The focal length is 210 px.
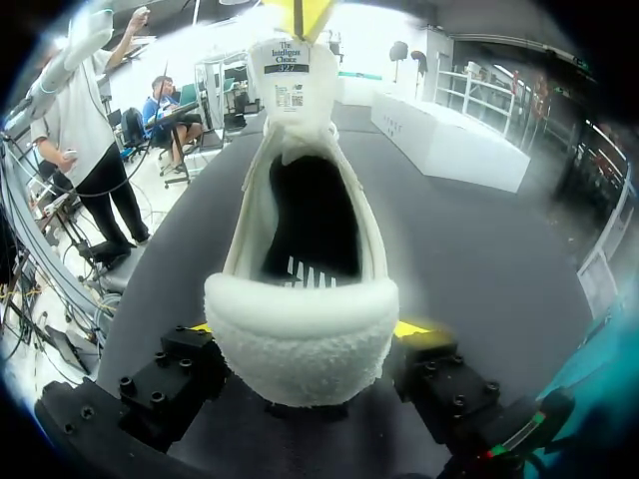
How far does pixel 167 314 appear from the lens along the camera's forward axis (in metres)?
0.141

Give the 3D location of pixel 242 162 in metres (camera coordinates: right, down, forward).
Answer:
(-0.124, -0.138, 0.339)

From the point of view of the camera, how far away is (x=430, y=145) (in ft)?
0.890

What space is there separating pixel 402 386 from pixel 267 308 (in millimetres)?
67

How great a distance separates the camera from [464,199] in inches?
10.43

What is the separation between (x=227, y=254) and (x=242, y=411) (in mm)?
138

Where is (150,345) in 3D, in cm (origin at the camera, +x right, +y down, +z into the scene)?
(-13.3, 8.6, 11.8)

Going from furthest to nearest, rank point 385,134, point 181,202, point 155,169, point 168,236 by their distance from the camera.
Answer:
point 155,169, point 385,134, point 181,202, point 168,236

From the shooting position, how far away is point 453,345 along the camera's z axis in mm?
60

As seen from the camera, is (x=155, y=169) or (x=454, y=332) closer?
(x=454, y=332)

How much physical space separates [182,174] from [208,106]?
0.810 meters

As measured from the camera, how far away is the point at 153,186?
1.869 m

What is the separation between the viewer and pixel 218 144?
159.5 cm

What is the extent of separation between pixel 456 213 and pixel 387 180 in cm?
11.2

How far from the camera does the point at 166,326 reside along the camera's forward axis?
0.133m

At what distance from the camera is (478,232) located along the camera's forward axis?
0.212 metres

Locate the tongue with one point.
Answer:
(285, 81)

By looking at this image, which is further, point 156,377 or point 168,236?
point 168,236
